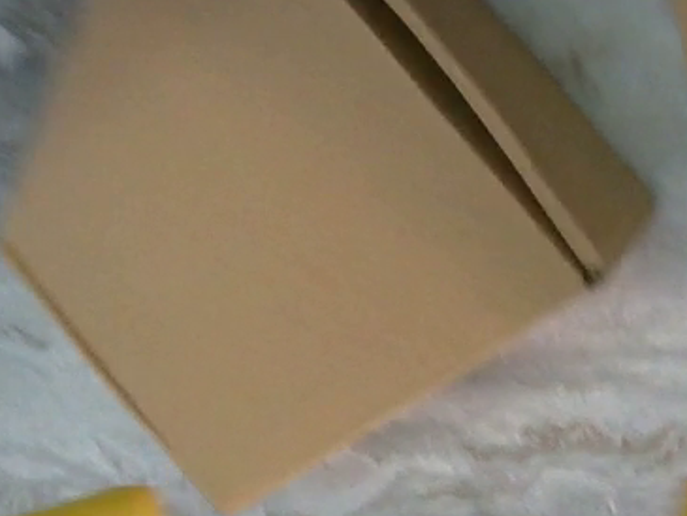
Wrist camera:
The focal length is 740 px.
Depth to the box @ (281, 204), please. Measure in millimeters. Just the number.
192

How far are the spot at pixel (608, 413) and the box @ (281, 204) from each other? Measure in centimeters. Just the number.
11.4

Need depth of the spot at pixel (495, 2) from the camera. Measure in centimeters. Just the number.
17.9

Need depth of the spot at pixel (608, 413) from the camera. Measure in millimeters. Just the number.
212

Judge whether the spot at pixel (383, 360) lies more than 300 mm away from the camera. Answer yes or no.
No

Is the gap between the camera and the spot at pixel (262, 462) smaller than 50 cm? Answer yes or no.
Yes

